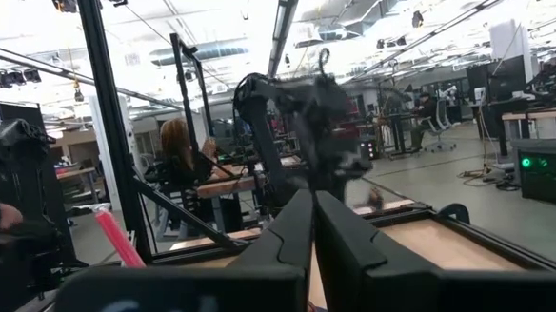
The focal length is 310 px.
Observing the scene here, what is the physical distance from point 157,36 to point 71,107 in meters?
1.709

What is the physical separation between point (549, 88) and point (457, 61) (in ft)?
8.084

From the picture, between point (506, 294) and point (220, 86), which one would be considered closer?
point (506, 294)

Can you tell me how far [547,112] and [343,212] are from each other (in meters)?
3.969

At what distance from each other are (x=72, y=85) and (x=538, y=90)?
611.7 centimetres

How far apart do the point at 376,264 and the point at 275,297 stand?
0.033 m

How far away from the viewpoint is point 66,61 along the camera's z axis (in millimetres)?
4481

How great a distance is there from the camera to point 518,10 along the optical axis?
458.8 cm

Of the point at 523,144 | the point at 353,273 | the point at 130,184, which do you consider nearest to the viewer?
the point at 353,273

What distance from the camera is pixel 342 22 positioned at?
5.523 metres

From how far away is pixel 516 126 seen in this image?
3733 millimetres

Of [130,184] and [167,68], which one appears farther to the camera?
[167,68]

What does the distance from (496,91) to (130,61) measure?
534.3 centimetres

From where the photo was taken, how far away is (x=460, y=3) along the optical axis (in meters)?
5.167

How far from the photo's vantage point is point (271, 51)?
5.390m

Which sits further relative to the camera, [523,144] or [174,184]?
[523,144]

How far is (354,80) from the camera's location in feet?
18.891

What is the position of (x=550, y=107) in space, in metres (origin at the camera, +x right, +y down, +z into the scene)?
(2.849, -0.501, 3.123)

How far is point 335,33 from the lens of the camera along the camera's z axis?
5.556 metres

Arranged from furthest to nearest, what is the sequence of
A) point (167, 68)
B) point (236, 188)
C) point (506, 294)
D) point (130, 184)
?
1. point (167, 68)
2. point (236, 188)
3. point (130, 184)
4. point (506, 294)

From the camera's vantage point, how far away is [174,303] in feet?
0.111

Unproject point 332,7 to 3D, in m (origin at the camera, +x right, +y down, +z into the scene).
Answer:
(0.932, -2.534, 5.184)

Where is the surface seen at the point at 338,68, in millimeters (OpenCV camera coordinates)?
(1125, -1638, 5689)
